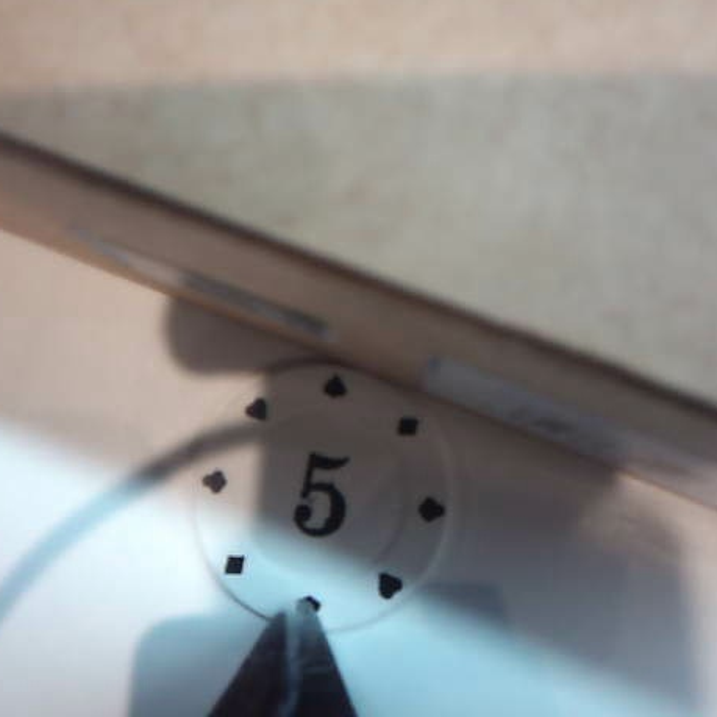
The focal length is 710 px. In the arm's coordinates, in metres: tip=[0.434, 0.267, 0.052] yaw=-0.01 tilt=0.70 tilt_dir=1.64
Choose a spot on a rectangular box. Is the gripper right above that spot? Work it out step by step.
Rectangular box: pixel (510, 202)
Where the gripper would land: (306, 602)
Gap right in the image: about 0.022 m
Gap up in the image: about 0.037 m
Image right, in the arm's axes = (cos(yaw), sin(yaw)) = (cos(-0.01), sin(-0.01)) = (1.000, -0.010)
Image up, in the arm's axes = (-sin(yaw), cos(yaw)) = (0.010, 1.000)
Move = gap right * image right + gap up * image up = 0.022 * (1.000, -0.010) + 0.037 * (0.010, 1.000) = (0.022, 0.037) m
Goal = tip + move = (0.434, 0.267) + (0.022, 0.037) = (0.456, 0.304) m
Distance to move = sqrt(0.022^2 + 0.037^2) = 0.043 m
Lined up (within 0.02 m)? 0.043 >= 0.02, so no
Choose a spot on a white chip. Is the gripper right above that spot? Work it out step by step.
White chip: pixel (324, 500)
Where the gripper would land: (306, 602)
Gap right in the image: about 0.002 m
Gap up in the image: about 0.015 m
Image right, in the arm's axes = (cos(yaw), sin(yaw)) = (cos(-0.01), sin(-0.01)) = (1.000, -0.010)
Image up, in the arm's axes = (-sin(yaw), cos(yaw)) = (0.010, 1.000)
Move = gap right * image right + gap up * image up = 0.002 * (1.000, -0.010) + 0.015 * (0.010, 1.000) = (0.002, 0.015) m
Goal = tip + move = (0.434, 0.267) + (0.002, 0.015) = (0.436, 0.282) m
Distance to move = sqrt(0.002^2 + 0.015^2) = 0.015 m
Lined up (within 0.02 m)? 0.015 < 0.02, so yes
